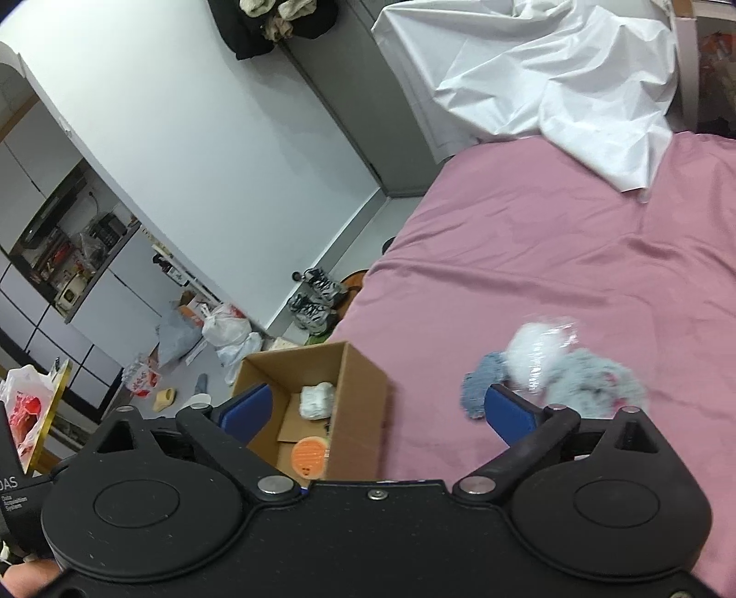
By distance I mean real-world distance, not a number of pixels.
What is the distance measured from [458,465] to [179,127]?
1351mm

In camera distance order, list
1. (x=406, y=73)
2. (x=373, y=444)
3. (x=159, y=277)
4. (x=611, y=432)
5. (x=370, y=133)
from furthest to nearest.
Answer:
(x=159, y=277) → (x=370, y=133) → (x=406, y=73) → (x=373, y=444) → (x=611, y=432)

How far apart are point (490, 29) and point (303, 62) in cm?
100.4

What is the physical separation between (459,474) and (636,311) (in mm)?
223

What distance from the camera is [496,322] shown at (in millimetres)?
349

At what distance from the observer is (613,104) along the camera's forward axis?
17.45 inches

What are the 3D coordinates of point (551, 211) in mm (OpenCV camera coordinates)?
(229, -121, 401)

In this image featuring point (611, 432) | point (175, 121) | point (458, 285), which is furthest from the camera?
point (175, 121)

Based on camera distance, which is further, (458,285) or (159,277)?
(159,277)

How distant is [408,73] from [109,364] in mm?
2854

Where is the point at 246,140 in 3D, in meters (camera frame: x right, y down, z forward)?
(-0.526, -0.652, 1.200)

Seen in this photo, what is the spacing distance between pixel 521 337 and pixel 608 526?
266 millimetres

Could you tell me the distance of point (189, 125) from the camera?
1.027m

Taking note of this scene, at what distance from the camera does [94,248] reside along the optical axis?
173.5cm

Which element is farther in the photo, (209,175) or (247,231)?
(247,231)

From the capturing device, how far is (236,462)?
6.2 cm

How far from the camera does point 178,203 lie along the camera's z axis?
42.25 inches

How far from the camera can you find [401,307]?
1.465 ft

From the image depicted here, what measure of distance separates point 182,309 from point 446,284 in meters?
1.664

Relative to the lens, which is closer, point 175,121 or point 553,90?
point 553,90

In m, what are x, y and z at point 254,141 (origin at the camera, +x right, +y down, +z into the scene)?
(-0.500, -0.659, 1.226)

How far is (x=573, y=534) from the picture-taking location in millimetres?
39

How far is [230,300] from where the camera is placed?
1.324 metres
